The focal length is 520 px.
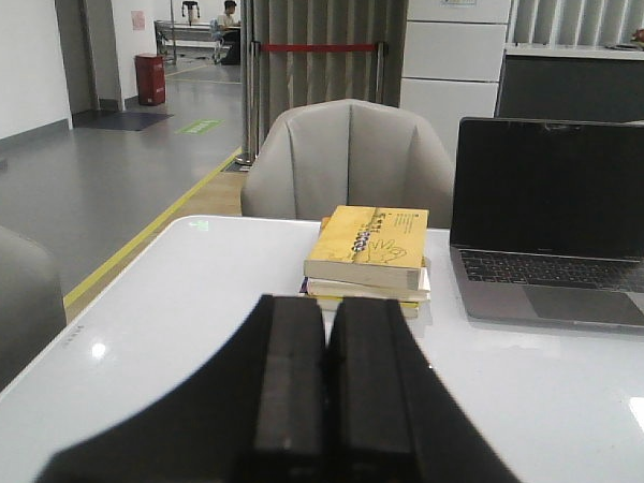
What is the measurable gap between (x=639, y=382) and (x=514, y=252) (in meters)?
0.301

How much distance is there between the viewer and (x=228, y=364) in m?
0.090

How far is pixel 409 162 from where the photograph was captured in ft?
3.824

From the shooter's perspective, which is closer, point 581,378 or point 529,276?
point 581,378

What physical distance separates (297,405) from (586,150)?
0.831 metres

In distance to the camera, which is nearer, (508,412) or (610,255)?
(508,412)

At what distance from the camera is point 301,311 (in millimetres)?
109

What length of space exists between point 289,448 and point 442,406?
0.98 inches

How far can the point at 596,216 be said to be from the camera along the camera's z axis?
0.811 meters

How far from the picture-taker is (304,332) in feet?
0.335

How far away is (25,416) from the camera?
495 mm

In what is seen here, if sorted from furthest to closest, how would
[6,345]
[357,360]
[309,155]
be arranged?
[309,155] > [6,345] > [357,360]

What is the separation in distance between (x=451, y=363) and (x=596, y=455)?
15.9 cm

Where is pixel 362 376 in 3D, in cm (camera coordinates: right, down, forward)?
(0.7, 2.2, 8.7)

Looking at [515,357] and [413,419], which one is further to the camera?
[515,357]

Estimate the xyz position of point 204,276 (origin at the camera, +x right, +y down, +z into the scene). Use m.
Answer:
(-0.167, 0.049, 0.755)

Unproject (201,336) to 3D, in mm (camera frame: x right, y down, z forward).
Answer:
(-140, 110, 619)

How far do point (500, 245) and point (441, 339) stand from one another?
0.918 ft

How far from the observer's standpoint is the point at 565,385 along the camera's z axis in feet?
1.808

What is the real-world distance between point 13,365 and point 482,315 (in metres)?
0.633

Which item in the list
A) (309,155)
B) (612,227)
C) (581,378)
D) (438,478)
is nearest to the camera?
(438,478)

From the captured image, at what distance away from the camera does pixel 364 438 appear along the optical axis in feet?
0.243

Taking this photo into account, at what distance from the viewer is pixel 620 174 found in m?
0.793
